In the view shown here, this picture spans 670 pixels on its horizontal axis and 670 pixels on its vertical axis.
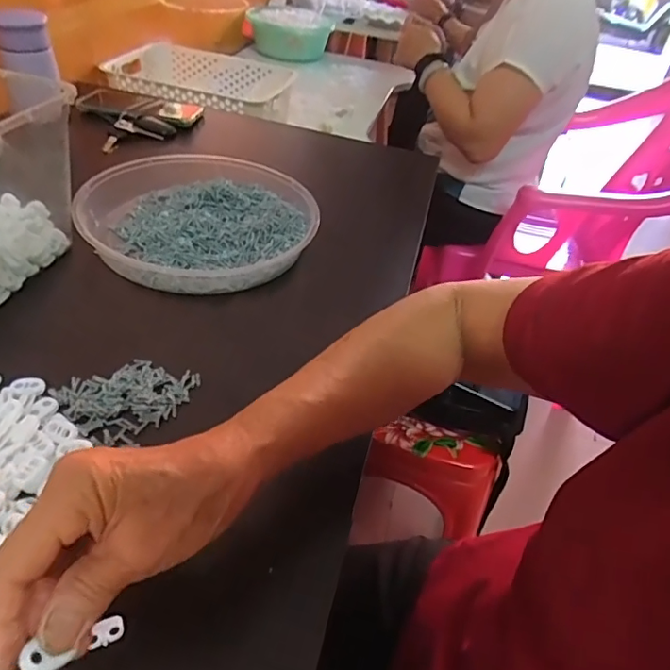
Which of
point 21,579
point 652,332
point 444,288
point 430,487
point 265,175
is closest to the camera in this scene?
point 21,579

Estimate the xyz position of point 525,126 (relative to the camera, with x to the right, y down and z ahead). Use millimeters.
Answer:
(385, -421, 1077)

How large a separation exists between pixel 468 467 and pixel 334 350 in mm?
525

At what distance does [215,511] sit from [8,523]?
0.145 m

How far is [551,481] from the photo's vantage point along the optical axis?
3.233 feet

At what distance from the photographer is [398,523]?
1082 mm

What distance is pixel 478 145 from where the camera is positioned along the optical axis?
1.030m

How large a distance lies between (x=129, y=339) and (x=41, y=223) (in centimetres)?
15.7

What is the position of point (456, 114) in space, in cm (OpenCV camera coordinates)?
(25.9, -47.0, 113.6)

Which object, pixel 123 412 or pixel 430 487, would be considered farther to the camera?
pixel 430 487

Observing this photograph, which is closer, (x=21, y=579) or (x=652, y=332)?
(x=21, y=579)

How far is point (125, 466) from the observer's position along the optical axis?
226mm

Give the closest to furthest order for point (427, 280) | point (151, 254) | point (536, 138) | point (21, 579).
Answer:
point (21, 579) → point (151, 254) → point (536, 138) → point (427, 280)

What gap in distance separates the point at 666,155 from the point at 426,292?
129.1 centimetres

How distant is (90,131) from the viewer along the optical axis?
0.737 meters

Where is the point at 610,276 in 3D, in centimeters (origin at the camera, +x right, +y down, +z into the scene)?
(14.4, -3.0, 27.9)

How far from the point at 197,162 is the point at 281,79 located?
19.74 inches

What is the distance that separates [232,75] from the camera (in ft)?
3.440

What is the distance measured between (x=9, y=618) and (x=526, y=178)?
1212 mm

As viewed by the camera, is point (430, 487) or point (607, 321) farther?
point (430, 487)

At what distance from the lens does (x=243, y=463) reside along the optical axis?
24.7 centimetres

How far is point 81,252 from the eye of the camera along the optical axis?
0.504 meters

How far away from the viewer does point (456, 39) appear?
1.781m
